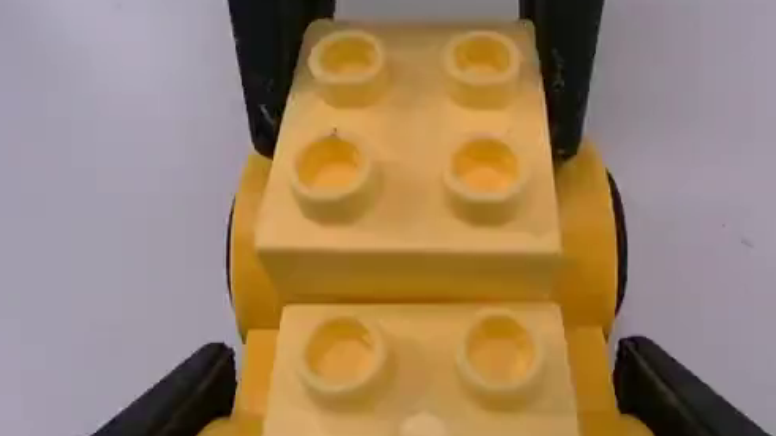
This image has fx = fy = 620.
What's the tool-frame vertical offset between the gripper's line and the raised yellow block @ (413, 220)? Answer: Up 3.5 centimetres.
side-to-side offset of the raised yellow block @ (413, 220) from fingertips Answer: Left 0.2 centimetres.
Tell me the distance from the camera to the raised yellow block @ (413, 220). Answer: 6.9 centimetres.
